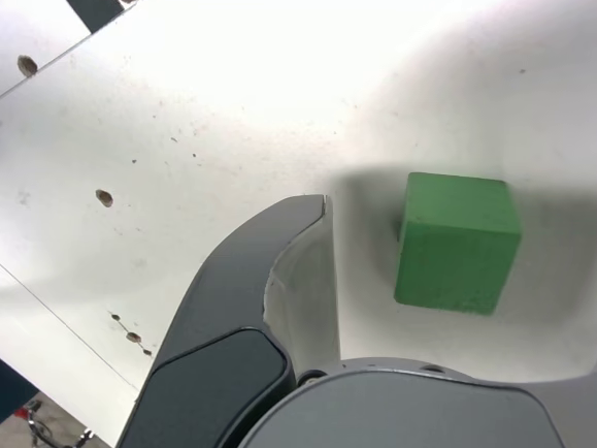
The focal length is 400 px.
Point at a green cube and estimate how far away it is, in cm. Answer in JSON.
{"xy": [456, 243], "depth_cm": 13.2}
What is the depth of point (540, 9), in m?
0.129
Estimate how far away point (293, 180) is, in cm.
18.4
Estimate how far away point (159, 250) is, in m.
0.228
